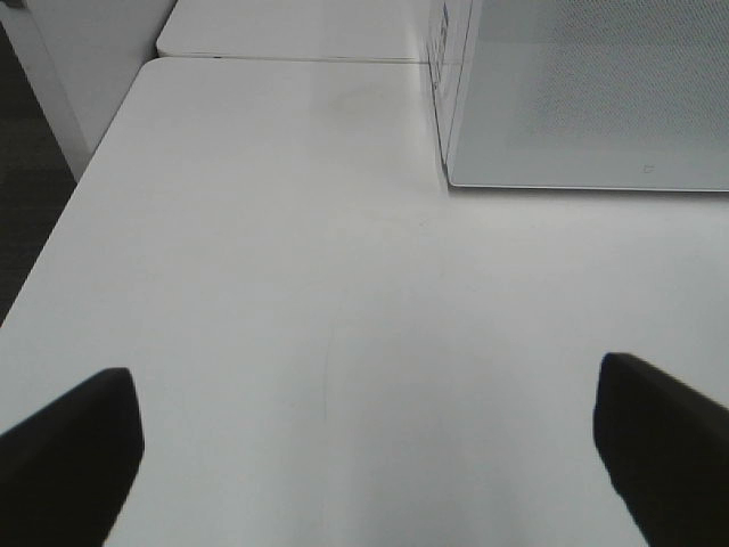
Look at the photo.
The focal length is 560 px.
Question: Range to pixel (458, 358)? [cm] Leave out the unit.
Answer: 41.9

Question: How far away from the viewer does pixel (497, 359) sit? [cm] Leave out the unit.
Answer: 41.9

Question: How much distance separates the camera from pixel (369, 499)? [cm] Leave out the unit.
Answer: 34.9

Question: Find the depth of pixel (383, 202). [cm] Leave out the unit.
Answer: 53.5

Question: Next: pixel (451, 106) or pixel (631, 433), which is closer to the camera?
Answer: pixel (631, 433)

Question: i need the depth for pixel (201, 394)
[cm] Leave out the unit.
Answer: 39.7

Question: dist pixel (201, 394) to pixel (451, 106)? [cm] Leave out the unit.
Answer: 32.1

